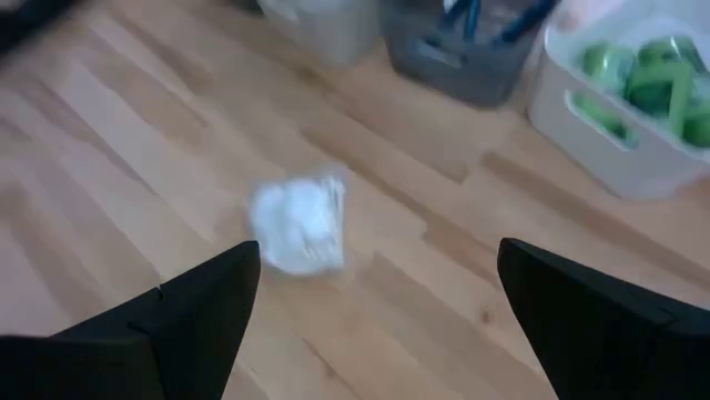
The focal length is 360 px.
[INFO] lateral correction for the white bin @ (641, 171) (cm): 19 right
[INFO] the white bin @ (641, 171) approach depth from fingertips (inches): 6
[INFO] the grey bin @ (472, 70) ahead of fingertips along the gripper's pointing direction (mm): 212
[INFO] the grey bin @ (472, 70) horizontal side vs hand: right
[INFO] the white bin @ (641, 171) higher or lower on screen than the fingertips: higher
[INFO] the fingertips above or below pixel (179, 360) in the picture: above
